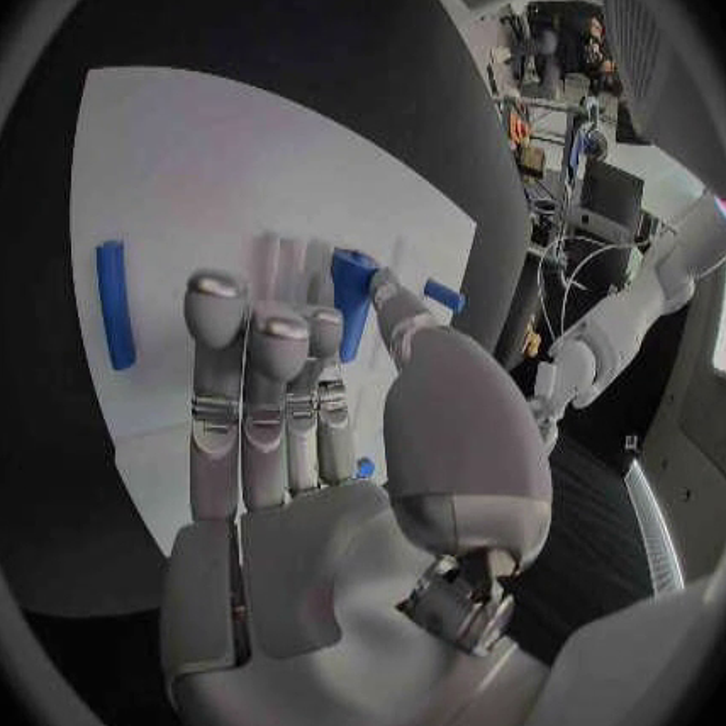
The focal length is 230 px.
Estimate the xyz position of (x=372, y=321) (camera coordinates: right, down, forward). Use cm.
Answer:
(0.9, -3.1, 20.8)

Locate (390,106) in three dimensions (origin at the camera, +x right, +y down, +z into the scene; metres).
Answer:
(0.023, -0.157, 0.132)

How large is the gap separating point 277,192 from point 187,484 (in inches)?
7.22

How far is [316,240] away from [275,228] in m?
0.03

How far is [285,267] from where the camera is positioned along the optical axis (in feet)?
0.44

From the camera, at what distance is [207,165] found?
0.08 m

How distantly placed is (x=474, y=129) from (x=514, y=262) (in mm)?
379

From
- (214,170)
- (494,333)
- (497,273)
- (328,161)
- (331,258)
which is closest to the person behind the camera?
(214,170)

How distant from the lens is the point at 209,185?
0.09 metres

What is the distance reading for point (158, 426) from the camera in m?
0.11

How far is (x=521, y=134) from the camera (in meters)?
0.78

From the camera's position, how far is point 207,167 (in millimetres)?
83

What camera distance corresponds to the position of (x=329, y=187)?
13.0cm

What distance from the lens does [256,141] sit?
0.09m

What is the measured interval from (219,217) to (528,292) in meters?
1.47

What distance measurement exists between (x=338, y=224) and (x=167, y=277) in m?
0.11

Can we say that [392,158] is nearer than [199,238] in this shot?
No

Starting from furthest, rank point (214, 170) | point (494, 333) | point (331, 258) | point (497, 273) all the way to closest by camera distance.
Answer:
point (494, 333), point (497, 273), point (331, 258), point (214, 170)

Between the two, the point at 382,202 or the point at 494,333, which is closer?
the point at 382,202

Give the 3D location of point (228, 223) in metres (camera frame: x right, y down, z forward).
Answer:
(-0.073, -0.061, 0.102)

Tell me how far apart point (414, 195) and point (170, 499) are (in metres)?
0.29

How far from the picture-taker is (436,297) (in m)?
0.22

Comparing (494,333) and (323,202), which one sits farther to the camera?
(494,333)
